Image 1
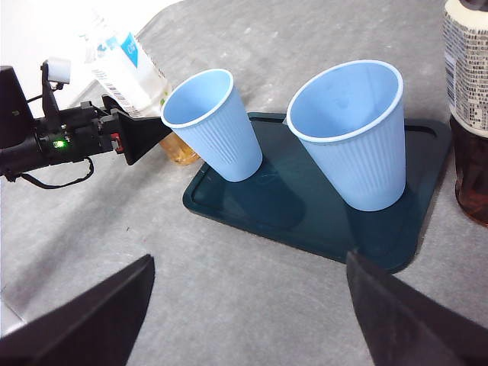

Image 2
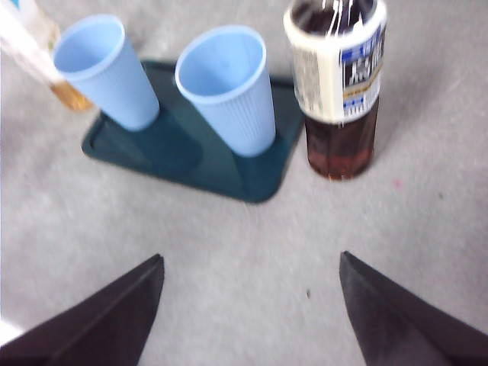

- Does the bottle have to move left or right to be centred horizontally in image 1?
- Left
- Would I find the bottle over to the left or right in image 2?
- Right
